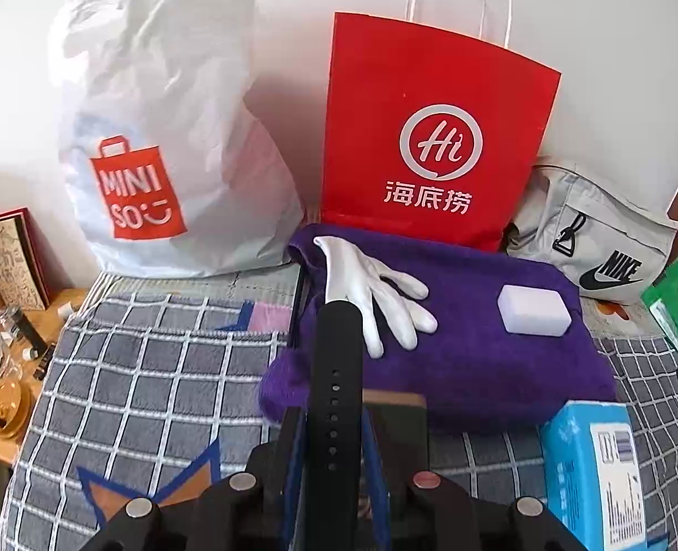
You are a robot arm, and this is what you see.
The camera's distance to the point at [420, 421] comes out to 20.3cm.
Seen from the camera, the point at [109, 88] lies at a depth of 18.3cm.
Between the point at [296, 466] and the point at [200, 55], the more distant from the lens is the point at [200, 55].
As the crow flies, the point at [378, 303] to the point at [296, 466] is 23.9cm.
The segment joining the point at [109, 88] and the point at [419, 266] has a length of 36.0cm.
